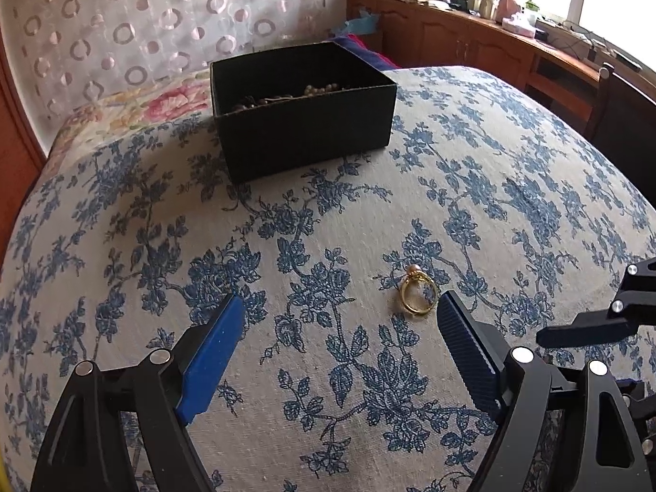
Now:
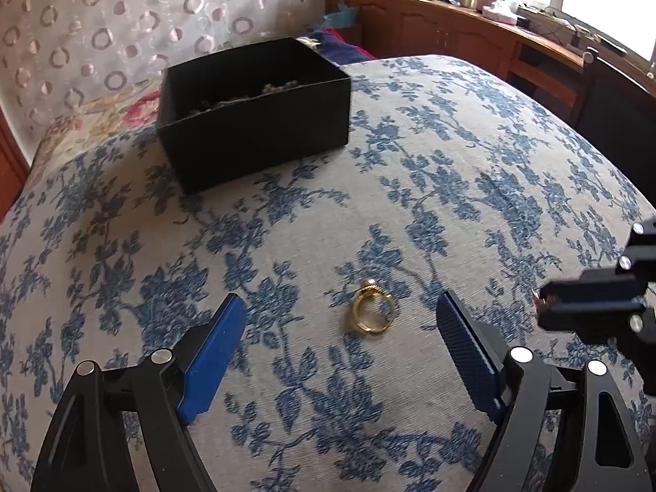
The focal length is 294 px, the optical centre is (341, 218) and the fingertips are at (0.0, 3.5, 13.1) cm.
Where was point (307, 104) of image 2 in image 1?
[354, 106]
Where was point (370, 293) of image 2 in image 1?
[416, 278]
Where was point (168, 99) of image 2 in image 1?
[215, 92]
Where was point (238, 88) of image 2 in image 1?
[281, 87]
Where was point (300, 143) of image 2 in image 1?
[344, 142]
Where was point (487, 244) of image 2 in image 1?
[513, 241]
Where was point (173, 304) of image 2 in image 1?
[224, 285]
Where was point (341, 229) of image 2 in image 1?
[386, 222]
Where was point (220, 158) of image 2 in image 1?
[272, 150]
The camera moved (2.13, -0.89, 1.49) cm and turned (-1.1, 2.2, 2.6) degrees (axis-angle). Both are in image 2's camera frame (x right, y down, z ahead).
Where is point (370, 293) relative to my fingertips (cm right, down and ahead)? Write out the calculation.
Same point in image 1: (416, 278)
Lens distortion: small
Corrected for the turn = (416, 278) rotated by (1.1, -2.2, -2.6) degrees = (406, 268)
Disparity in x = 406 - 370 = 36 px
Pixels from centre = 406 - 341 = 65 px
Depth = (focal length * move right - pixels from centre * move ahead) / disparity = (294 * 2.13 - 65 * 1.49) / 36 = (626.22 - 96.85) / 36 = 529.37 / 36 = 14.7 cm
Right of the camera = (x - centre x) * depth / focal length = (370 - 341) * 14.7 / 294 = 1.4 cm
Down from the camera = (y - centre y) * depth / focal length = (293 - 218) * 14.7 / 294 = 3.8 cm
Offset = (right, down, depth) - fingertips = (1.4, 3.8, 14.7) - (0.0, 3.5, 13.1) = (1.4, 0.3, 1.6) cm
Between the fingers? maybe
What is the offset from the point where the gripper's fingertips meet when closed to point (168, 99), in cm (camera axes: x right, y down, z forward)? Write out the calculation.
Same point in image 1: (215, 92)
Lens distortion: too large to triangulate
Depth by eye ≈ 18.7 cm
Right of the camera ≈ -13.6 cm
Down from the camera ≈ -9.4 cm
Offset = (right, down, depth) - fingertips = (-13.6, -9.4, 18.7) - (0.0, 3.5, 13.1) = (-13.6, -12.9, 5.6) cm
Between the fingers? no
